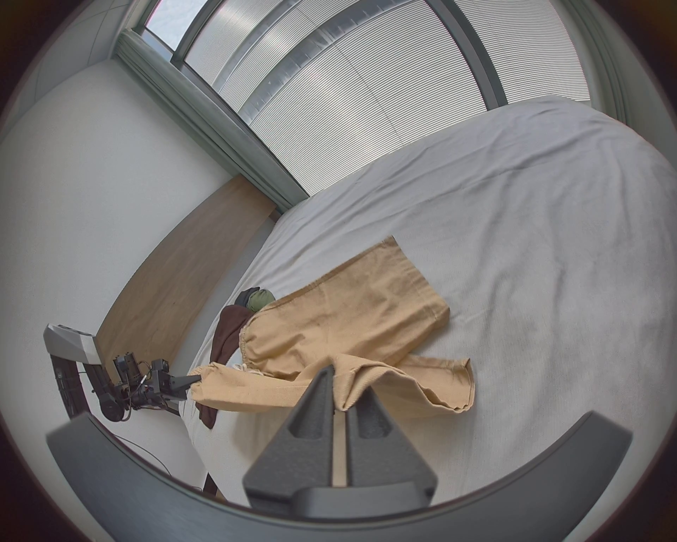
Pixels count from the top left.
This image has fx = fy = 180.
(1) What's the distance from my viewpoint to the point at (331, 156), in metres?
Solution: 1.080 metres
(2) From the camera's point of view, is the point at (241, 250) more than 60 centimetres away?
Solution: Yes
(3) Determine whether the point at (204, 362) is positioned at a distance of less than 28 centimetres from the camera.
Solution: No
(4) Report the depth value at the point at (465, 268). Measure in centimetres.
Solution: 24.8 centimetres
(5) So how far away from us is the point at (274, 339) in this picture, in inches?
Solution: 15.1 inches
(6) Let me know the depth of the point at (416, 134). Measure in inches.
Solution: 33.9 inches
